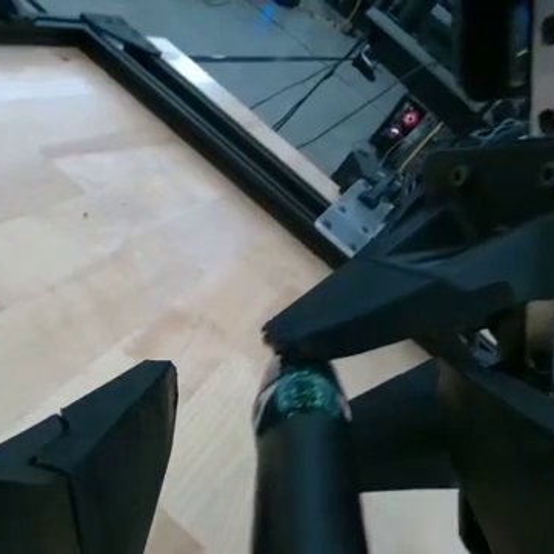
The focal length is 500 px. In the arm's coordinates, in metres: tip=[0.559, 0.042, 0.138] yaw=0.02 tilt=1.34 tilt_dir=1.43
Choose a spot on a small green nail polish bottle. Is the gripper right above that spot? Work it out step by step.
Small green nail polish bottle: at (300, 399)
Where the gripper would land: (304, 369)
Gap right in the image ≈ -0.008 m
Gap up in the image ≈ -0.018 m
Image right, in the arm's axes = (cos(yaw), sin(yaw)) = (cos(0.02), sin(0.02)) = (1.000, 0.020)
Image up, in the arm's axes = (-sin(yaw), cos(yaw)) = (-0.020, 1.000)
Move = gap right * image right + gap up * image up = -0.008 * (1.000, 0.020) + (-0.018) * (-0.020, 1.000) = (-0.008, -0.018) m
Goal = tip + move = (0.559, 0.042) + (-0.008, -0.018) = (0.551, 0.024) m
Length of the move = sqrt((-0.008)^2 + (-0.018)^2) = 0.01970 m
Lined up (within 0.02 m)? 0.01970 < 0.02, so yes
